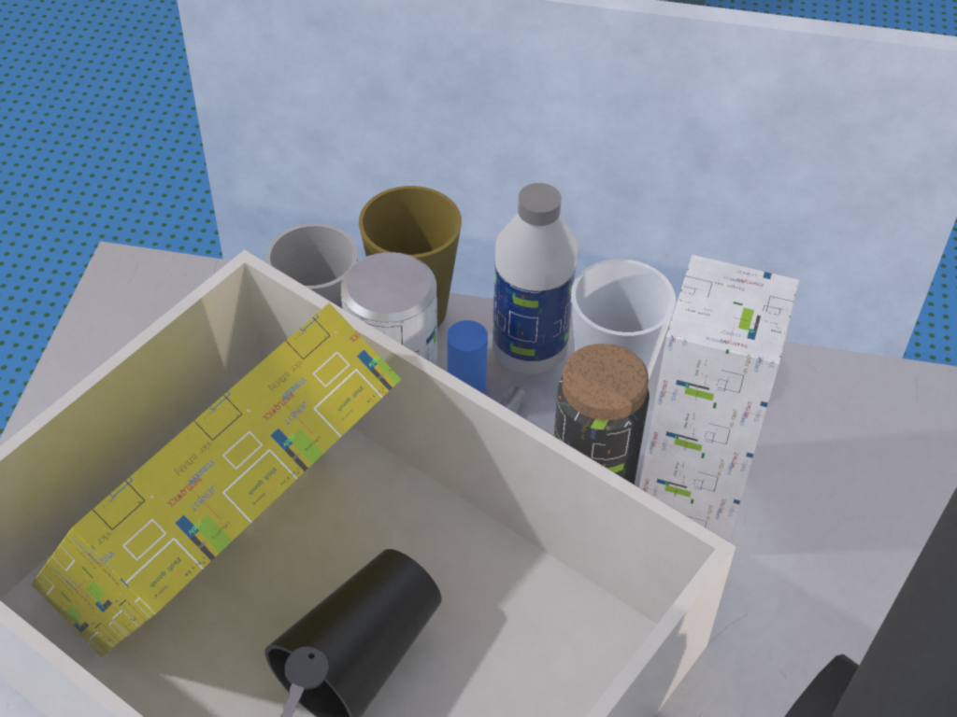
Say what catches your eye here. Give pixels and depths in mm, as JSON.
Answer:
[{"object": "cylinder", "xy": [468, 353], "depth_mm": 1005}, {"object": "jar", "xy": [604, 406], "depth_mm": 875}]

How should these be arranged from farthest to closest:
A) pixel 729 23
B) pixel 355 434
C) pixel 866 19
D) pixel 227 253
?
pixel 866 19, pixel 227 253, pixel 729 23, pixel 355 434

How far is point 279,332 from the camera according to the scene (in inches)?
39.52

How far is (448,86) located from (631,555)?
0.567 metres

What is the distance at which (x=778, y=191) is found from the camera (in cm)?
131.4

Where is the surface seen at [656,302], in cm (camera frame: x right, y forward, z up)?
(13.0, 101.2, 4.1)

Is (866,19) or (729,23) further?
(866,19)

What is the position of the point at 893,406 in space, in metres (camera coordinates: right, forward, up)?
(0.314, 1.050, -0.036)

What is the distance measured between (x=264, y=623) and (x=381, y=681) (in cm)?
10.9

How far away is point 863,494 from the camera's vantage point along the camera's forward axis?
3.273 ft

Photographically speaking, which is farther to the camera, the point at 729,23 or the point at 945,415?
the point at 729,23

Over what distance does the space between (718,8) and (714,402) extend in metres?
0.485

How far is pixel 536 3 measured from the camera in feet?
3.951

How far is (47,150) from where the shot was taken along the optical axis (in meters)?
2.486

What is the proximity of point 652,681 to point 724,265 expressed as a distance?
0.836 ft

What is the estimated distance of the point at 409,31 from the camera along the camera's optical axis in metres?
1.252

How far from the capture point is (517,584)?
0.941 m

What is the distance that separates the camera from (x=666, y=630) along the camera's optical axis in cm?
78.9
